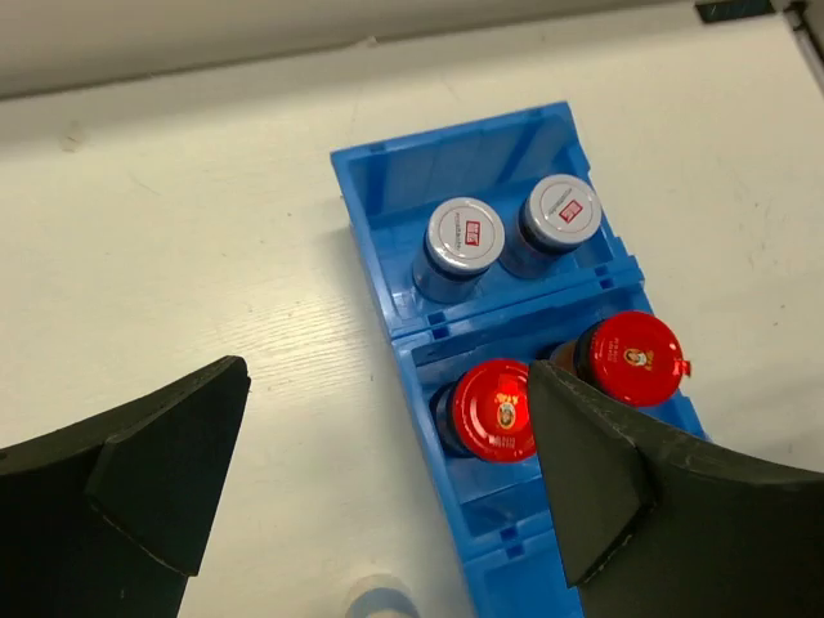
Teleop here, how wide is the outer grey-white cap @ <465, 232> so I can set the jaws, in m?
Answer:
approx. 0.061m
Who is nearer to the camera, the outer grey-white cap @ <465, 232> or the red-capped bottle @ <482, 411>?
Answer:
the red-capped bottle
